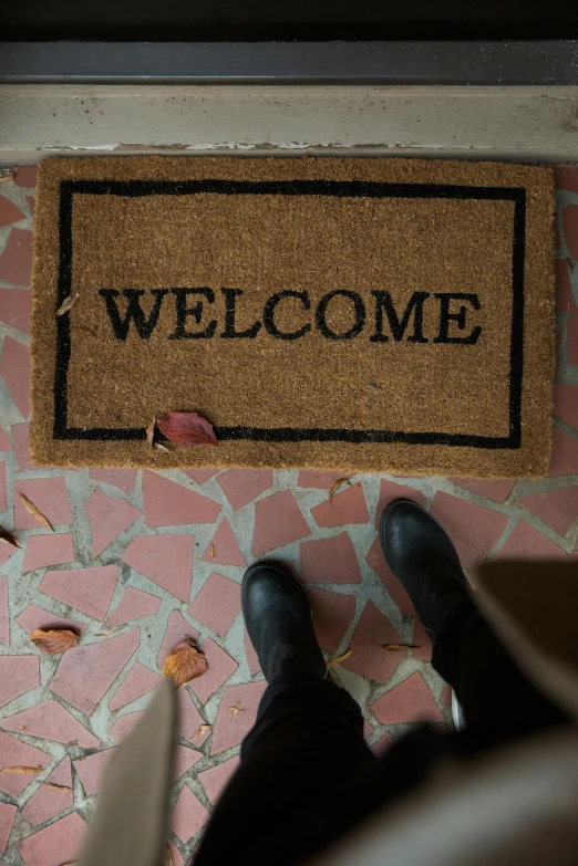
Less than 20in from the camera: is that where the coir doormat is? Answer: nope
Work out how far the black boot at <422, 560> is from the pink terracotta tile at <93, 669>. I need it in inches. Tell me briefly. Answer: Looks like 19.8in.
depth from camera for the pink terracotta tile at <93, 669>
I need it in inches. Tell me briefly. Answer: The pink terracotta tile at <93, 669> sits about 43.6in away.
